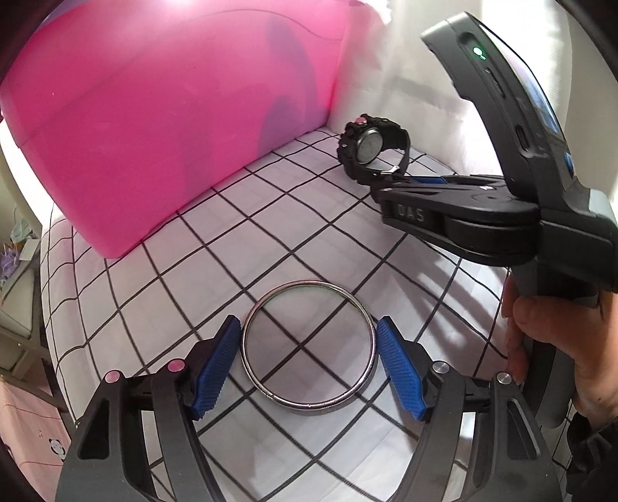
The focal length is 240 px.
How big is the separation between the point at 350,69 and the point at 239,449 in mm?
339

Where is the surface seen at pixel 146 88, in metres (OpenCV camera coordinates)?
(-0.092, -0.096, 0.084)

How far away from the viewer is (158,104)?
9.9 centimetres

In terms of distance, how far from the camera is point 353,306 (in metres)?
0.133

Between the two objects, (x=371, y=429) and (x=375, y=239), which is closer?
(x=371, y=429)

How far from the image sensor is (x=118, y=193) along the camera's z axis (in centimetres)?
11.4

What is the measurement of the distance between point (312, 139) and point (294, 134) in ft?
0.076

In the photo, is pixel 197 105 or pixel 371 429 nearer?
pixel 371 429

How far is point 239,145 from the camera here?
183mm

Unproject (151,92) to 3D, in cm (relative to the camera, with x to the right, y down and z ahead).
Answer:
(-9.1, -9.5, 8.8)

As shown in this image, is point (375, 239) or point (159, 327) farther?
point (375, 239)

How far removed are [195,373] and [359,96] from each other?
29.3 centimetres

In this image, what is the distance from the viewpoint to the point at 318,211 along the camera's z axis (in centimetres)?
17.8

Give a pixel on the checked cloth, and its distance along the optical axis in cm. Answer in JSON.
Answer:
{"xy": [239, 246], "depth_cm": 15.5}

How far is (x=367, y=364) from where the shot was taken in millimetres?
112

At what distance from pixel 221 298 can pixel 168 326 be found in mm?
38

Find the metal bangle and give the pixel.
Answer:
[308, 345]

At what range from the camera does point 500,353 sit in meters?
0.110

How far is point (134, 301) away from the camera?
0.124 metres
